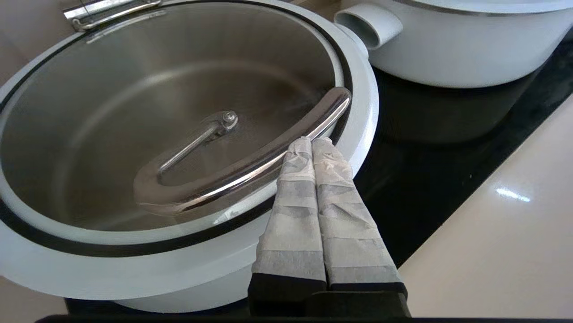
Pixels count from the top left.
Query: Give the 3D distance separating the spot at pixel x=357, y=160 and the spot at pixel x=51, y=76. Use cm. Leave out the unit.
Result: 30.9
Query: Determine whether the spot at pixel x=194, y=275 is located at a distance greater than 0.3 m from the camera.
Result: no
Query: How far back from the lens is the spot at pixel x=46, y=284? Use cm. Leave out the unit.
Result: 15.5
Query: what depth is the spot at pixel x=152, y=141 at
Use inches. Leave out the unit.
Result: 14.1
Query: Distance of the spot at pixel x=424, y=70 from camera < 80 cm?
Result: yes
